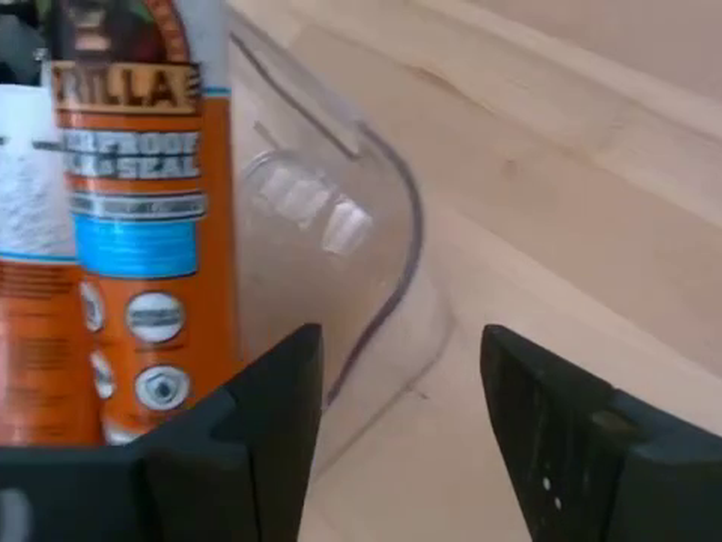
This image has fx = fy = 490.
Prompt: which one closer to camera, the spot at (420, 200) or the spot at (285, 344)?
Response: spot at (285, 344)

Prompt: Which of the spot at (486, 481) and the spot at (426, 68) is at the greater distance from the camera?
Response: spot at (426, 68)

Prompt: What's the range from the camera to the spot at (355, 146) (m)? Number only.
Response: 0.252

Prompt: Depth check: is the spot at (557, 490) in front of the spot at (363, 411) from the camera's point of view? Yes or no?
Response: Yes

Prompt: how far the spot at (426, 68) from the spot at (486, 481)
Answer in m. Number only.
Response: 0.197

